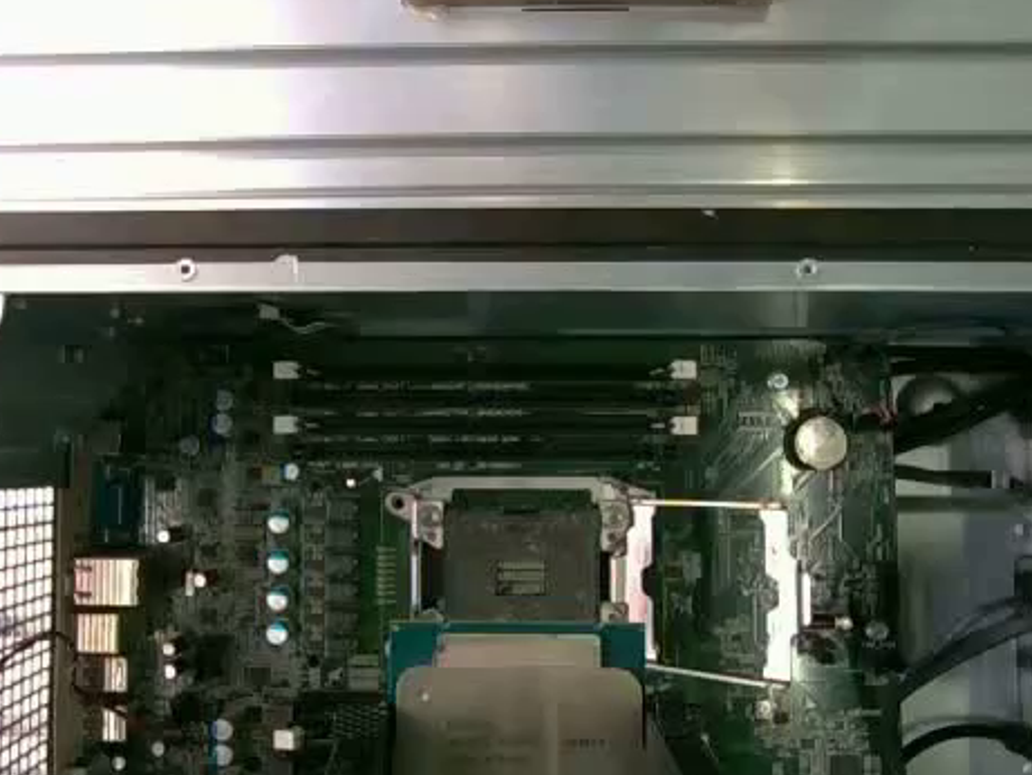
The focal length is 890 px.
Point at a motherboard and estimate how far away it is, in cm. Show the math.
Pixel: (305, 491)
Edges: (77, 575), (894, 586)
Size in the image = √((894 - 77)² + (586 - 575)²) = 817 px
Physical size ≈ 30.0 cm
Depth = focal length · physical size / size in the image = 890 · 30.0 / 817 = 32.7 cm
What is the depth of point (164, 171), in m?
0.375
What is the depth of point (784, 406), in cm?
34.0
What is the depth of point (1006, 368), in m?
0.352
